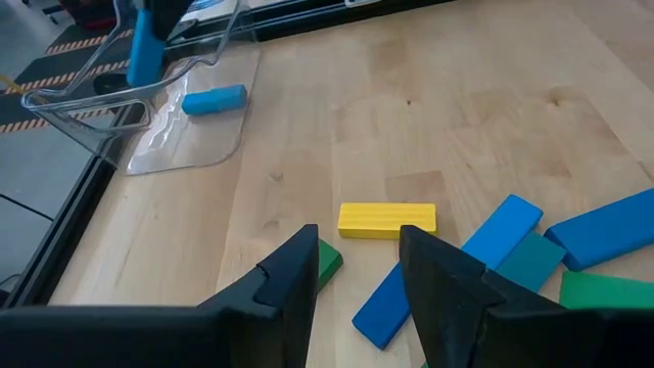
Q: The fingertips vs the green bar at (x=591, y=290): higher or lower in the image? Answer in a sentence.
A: In the image, the fingertips appear higher than the green bar at (x=591, y=290).
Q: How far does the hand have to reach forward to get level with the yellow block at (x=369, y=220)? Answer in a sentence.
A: The fingertips would come level with the yellow block at (x=369, y=220) after a forward move of 5.1 inches.
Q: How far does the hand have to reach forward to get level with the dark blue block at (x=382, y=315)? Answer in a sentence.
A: The fingertips would come level with the dark blue block at (x=382, y=315) after a forward move of 2.8 inches.
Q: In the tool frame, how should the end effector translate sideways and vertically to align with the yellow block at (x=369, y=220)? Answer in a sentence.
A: Move the gripper 0.8 inches to the right and 2.1 inches down.
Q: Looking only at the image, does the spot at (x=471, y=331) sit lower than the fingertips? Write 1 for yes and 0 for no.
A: 1.
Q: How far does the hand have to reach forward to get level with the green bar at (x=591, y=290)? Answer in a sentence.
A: The fingertips would come level with the green bar at (x=591, y=290) after a forward move of 2.6 inches.
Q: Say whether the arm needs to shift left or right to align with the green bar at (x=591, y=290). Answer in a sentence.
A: In this image, the green bar at (x=591, y=290) sits on the gripper's right.
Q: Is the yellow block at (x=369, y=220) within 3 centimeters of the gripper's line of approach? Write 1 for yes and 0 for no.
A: 0
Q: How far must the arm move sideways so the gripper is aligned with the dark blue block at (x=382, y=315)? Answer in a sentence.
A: The horizontal offset in the image from the tool tip to the dark blue block at (x=382, y=315) is 0.9 inches to the right.
